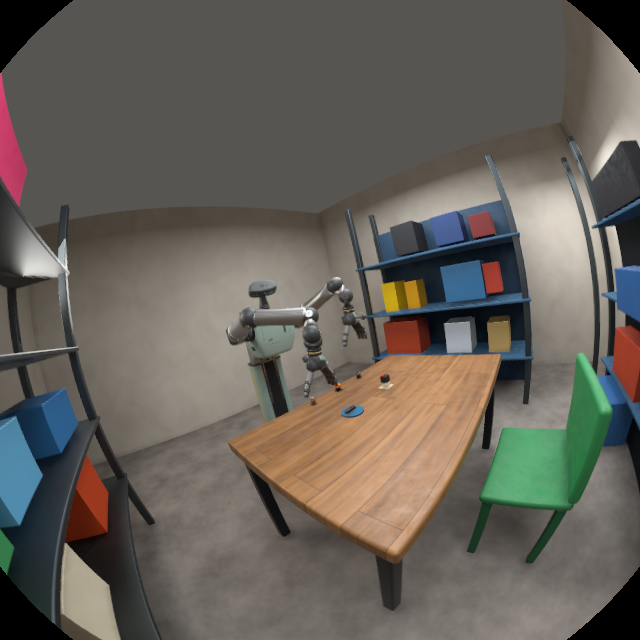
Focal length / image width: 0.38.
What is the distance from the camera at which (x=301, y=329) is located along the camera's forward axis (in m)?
3.899

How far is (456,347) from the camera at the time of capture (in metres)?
2.204

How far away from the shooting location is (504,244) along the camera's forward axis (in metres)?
1.900

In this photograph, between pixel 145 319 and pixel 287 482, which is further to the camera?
pixel 145 319

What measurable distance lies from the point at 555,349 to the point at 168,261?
4896 mm

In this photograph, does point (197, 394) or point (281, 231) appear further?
point (281, 231)

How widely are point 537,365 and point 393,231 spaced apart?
2.463 m

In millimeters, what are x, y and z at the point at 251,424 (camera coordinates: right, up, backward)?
(-814, -1242, -2636)

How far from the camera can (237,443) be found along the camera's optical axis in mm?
956

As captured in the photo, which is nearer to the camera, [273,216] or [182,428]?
[182,428]

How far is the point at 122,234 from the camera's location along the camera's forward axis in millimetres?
2134

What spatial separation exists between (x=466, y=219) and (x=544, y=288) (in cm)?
128.3

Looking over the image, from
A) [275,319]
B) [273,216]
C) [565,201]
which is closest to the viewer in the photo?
[275,319]

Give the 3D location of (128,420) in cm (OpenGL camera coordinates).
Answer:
(-223.3, -117.2, -205.1)

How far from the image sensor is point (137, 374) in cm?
221.7

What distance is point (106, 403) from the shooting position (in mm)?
1899

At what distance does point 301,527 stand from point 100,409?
2.510 m

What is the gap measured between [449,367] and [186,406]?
2.860 meters

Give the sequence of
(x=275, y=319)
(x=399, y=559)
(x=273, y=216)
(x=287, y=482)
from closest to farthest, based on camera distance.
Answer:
(x=399, y=559) < (x=287, y=482) < (x=275, y=319) < (x=273, y=216)

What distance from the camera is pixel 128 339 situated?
2.183 meters

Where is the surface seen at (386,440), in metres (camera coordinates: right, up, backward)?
(0.244, -0.443, -0.798)

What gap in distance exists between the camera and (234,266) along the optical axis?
3.186m

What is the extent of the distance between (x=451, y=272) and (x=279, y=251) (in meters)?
2.583
